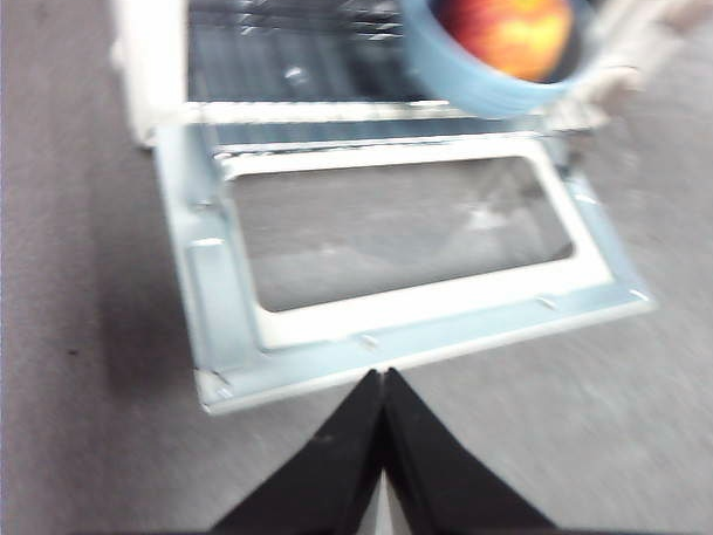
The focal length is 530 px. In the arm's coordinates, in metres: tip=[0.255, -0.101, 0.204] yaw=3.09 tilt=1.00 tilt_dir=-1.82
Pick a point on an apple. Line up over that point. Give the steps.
Apple: pixel (511, 19)
Where the gripper would land: (282, 515)
Gap right in the image: about 0.085 m
Gap up in the image: about 0.236 m
Image right, in the arm's axes = (cos(yaw), sin(yaw)) = (cos(3.09), sin(3.09)) = (-0.999, 0.052)
Image up, in the arm's axes = (-sin(yaw), cos(yaw)) = (-0.052, -0.999)
Move = gap right * image right + gap up * image up = 0.085 * (-0.999, 0.052) + 0.236 * (-0.052, -0.999) = (-0.097, -0.231) m
Target = tip + move = (0.255, -0.101) + (-0.097, -0.231) = (0.158, -0.332) m
Length of the move = sqrt((-0.097)^2 + (-0.231)^2) = 0.251 m
Lined up to begin with (within 0.02 m)? 0.251 >= 0.02, so no
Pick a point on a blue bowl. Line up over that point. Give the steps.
Blue bowl: pixel (451, 75)
Where the gripper would land: (282, 515)
Gap right in the image: about 0.058 m
Gap up in the image: about 0.212 m
Image right, in the arm's axes = (cos(yaw), sin(yaw)) = (cos(3.09), sin(3.09)) = (-0.999, 0.052)
Image up, in the arm's axes = (-sin(yaw), cos(yaw)) = (-0.052, -0.999)
Move = gap right * image right + gap up * image up = 0.058 * (-0.999, 0.052) + 0.212 * (-0.052, -0.999) = (-0.069, -0.209) m
Target = tip + move = (0.255, -0.101) + (-0.069, -0.209) = (0.186, -0.310) m
Length of the move = sqrt((-0.069)^2 + (-0.209)^2) = 0.220 m
Lined up to begin with (within 0.02 m)? 0.220 >= 0.02, so no
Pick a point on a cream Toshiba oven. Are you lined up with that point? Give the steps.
Cream Toshiba oven: pixel (363, 225)
Where the gripper would land: (282, 515)
Gap right in the image: about 0.036 m
Gap up in the image: about 0.183 m
Image right, in the arm's axes = (cos(yaw), sin(yaw)) = (cos(3.09), sin(3.09)) = (-0.999, 0.052)
Image up, in the arm's axes = (-sin(yaw), cos(yaw)) = (-0.052, -0.999)
Move = gap right * image right + gap up * image up = 0.036 * (-0.999, 0.052) + 0.183 * (-0.052, -0.999) = (-0.045, -0.181) m
Target = tip + move = (0.255, -0.101) + (-0.045, -0.181) = (0.210, -0.282) m
Length of the move = sqrt((-0.045)^2 + (-0.181)^2) = 0.187 m
Lined up (within 0.02 m)? 0.187 >= 0.02, so no
